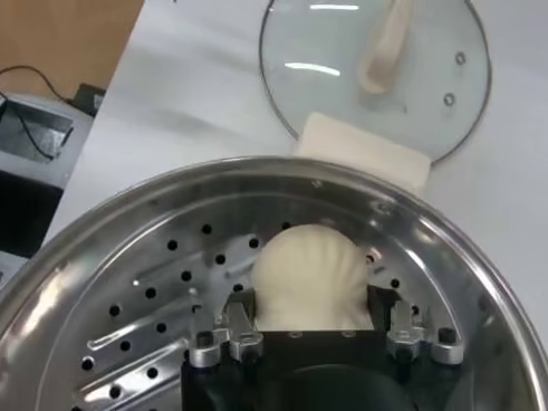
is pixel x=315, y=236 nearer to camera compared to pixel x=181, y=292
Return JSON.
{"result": true}
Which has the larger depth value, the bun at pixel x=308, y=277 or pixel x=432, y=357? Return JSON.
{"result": "bun at pixel x=308, y=277"}
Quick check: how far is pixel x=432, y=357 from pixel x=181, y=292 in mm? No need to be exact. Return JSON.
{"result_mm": 176}
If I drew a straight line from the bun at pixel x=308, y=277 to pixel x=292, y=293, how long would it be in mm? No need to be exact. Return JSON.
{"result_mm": 13}
